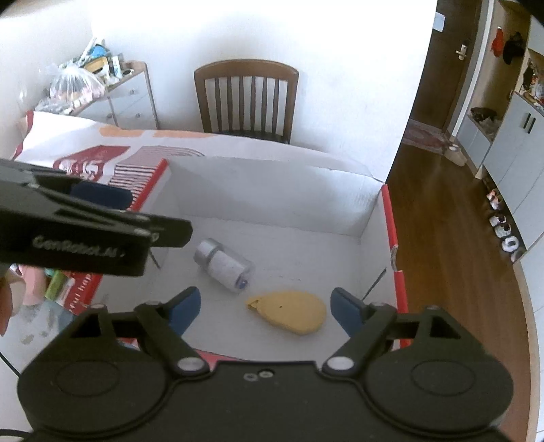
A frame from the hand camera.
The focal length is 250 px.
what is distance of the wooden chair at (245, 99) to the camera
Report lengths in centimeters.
about 106 cm

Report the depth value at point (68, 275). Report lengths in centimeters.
about 30 cm

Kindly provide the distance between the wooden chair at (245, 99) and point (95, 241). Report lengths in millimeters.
about 1161 mm

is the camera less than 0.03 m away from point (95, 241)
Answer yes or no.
no

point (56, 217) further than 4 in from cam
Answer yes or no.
no

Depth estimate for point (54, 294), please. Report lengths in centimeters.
about 27 cm

